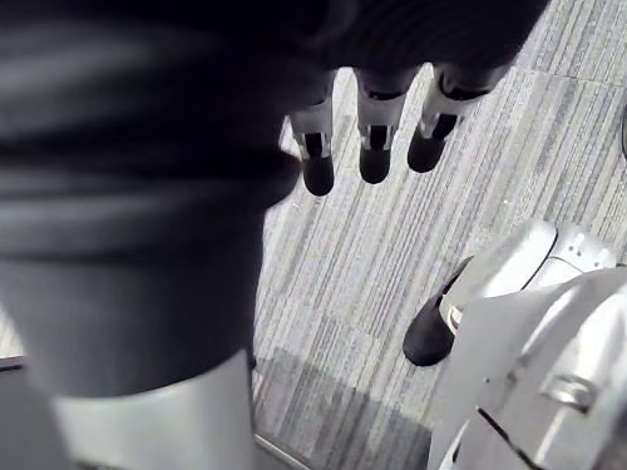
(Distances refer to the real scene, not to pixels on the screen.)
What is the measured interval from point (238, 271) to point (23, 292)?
0.091ft

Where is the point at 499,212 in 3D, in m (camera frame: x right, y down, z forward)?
(0.276, -0.034, 0.551)

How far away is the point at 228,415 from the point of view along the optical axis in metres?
0.064

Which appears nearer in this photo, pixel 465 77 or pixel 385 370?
pixel 465 77

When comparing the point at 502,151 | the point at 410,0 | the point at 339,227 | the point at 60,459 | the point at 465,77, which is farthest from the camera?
the point at 339,227

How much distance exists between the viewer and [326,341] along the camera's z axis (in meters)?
0.648

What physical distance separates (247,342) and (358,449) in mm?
634

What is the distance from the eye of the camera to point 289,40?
53mm

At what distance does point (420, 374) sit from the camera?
57.3cm

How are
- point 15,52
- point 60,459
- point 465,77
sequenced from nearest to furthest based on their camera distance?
point 15,52
point 465,77
point 60,459

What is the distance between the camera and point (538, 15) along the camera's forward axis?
0.078 metres

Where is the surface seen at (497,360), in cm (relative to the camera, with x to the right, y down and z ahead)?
(6.1, 4.2, 12.1)

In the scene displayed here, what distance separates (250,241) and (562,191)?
585 millimetres

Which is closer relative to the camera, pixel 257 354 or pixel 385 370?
pixel 385 370

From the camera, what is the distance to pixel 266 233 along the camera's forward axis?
2.373 feet

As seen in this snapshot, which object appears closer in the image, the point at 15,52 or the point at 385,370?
the point at 15,52

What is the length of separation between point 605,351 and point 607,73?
61.2 centimetres

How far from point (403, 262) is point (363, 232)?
85mm

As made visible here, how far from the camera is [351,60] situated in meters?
0.074

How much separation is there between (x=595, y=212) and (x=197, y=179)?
60.0cm

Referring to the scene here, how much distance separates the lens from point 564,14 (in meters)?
0.544

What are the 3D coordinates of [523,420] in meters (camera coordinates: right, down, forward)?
(0.048, 0.042, 0.082)

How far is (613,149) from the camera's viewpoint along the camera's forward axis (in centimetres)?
49.9
